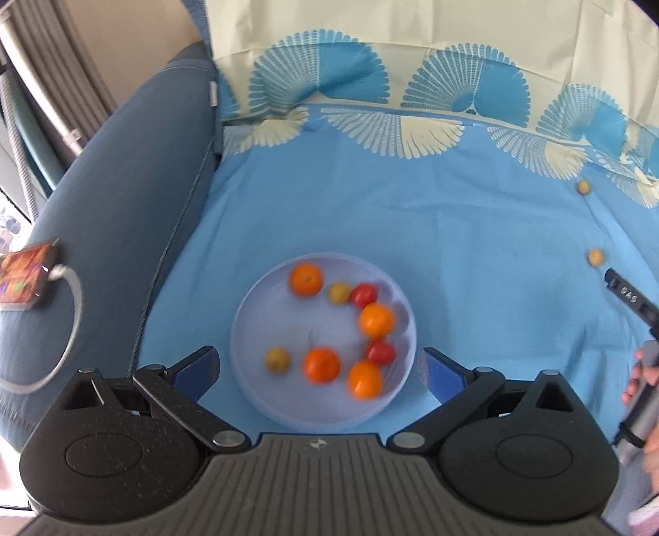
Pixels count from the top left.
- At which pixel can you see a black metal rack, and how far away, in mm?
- The camera can't see the black metal rack from here.
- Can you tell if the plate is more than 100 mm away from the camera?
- Yep
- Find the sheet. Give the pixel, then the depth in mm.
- x=473, y=230, 375 mm
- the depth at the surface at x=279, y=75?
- Approx. 440 mm
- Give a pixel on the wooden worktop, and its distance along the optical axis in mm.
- I don't see any wooden worktop in this image.
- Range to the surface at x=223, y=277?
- Approx. 368 mm
